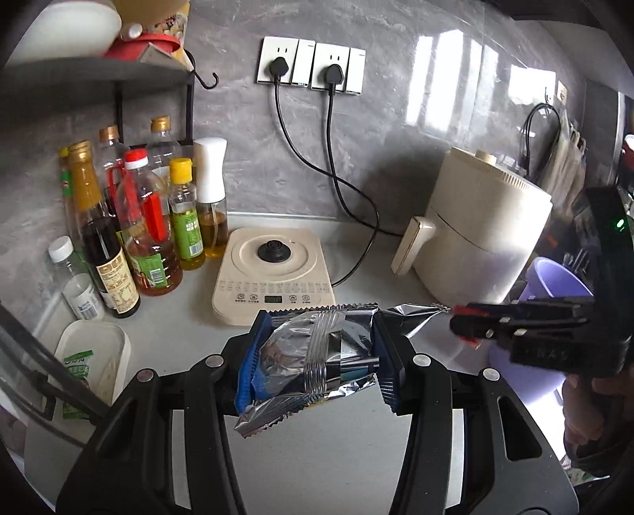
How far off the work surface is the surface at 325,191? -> It's 0.105 metres up.
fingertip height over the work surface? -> The drop is 0.164 metres.
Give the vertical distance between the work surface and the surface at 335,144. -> It's 0.199 metres up.
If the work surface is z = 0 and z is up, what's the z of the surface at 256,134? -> Its height is 0.205 metres.
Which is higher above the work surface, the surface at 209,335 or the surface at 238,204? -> The surface at 238,204 is higher.
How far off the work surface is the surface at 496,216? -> Its height is 0.188 metres.
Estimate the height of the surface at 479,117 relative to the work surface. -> Its height is 0.338 metres.
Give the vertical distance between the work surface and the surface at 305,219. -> Its height is 0.047 metres.
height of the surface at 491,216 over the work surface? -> It's 0.184 metres up.
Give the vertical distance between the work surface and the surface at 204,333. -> Its height is 0.000 metres.
